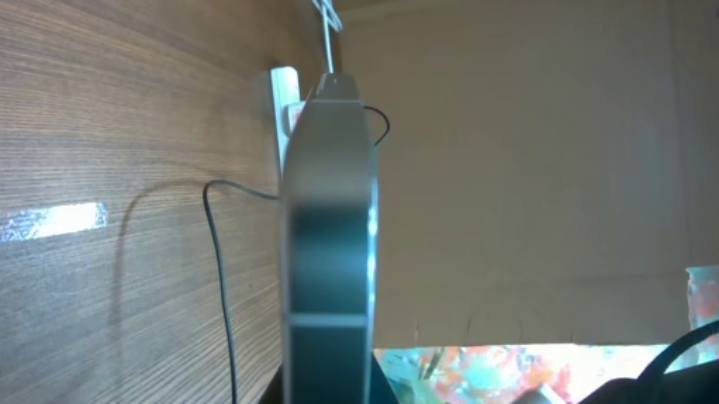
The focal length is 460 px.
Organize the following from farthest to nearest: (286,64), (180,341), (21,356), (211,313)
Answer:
(286,64)
(211,313)
(180,341)
(21,356)

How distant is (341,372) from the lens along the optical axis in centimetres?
5.7

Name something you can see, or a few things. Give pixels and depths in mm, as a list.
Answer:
- phone (329, 241): 54 mm

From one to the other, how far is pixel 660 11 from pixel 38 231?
105.9 centimetres

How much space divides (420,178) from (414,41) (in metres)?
0.293

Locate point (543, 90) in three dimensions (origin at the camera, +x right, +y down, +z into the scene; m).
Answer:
(0.371, -0.224, 0.947)

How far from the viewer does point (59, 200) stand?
291 millimetres

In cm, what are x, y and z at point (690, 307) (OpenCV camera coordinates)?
(64.7, 20.7, 92.0)

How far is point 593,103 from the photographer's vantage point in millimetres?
931

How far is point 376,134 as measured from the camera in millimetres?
1026

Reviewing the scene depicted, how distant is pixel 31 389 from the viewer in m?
0.257

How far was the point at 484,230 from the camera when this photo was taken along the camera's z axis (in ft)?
3.240

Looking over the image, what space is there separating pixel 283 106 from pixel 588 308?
74.9 centimetres

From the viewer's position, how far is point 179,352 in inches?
15.51

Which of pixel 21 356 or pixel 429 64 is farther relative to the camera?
pixel 429 64

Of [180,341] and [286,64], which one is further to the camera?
[286,64]

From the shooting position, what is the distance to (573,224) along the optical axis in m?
0.952

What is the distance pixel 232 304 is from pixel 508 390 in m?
2.280
